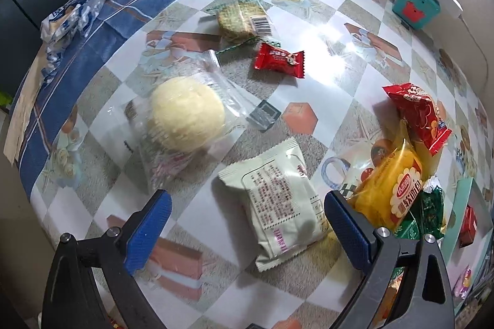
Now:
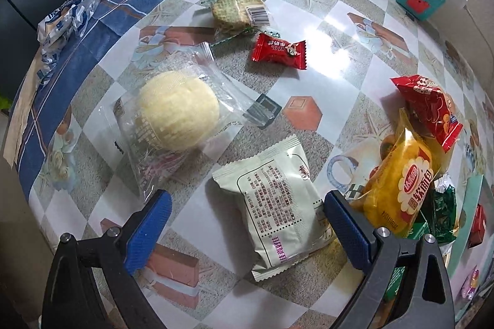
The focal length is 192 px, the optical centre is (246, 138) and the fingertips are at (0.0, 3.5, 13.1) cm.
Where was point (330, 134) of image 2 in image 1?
[325, 138]
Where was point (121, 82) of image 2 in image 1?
[129, 84]
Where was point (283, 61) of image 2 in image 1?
[284, 70]
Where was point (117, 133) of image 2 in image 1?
[127, 133]
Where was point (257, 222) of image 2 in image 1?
[260, 216]
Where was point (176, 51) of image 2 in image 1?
[183, 56]
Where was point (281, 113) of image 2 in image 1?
[280, 117]
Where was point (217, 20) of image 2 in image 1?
[222, 29]
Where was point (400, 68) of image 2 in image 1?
[392, 76]
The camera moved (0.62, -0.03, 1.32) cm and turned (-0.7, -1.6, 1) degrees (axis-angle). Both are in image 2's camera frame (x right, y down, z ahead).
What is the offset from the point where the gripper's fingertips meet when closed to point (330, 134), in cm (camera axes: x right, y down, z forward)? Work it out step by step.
Same point in image 1: (325, 138)
Lens distortion: small
Without the rotation = (325, 138) rotated by (0.7, 1.6, -1) degrees = (331, 134)
Shift in x = 331 - 330 = 1 px, too small to triangulate
Depth ≈ 14.0 cm
Right of the camera ≈ 6.5 cm
Down from the camera ≈ -0.3 cm
From the fingertips = (right, down, depth) - fingertips = (6.5, -0.3, 14.0) - (0.0, 3.5, 13.1) = (6.5, -3.8, 0.9) cm
Is that point where the fingertips would close? no
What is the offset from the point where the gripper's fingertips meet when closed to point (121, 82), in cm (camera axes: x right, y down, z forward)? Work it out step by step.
Same point in image 1: (129, 84)
Lens distortion: too large to triangulate
Depth ≈ 15.2 cm
Right of the camera ≈ -12.1 cm
Down from the camera ≈ -5.4 cm
From the fingertips = (right, down, depth) - fingertips = (-12.1, -5.4, 15.2) - (0.0, 3.5, 13.1) = (-12.1, -8.9, 2.1) cm
Is that point where the fingertips would close? no
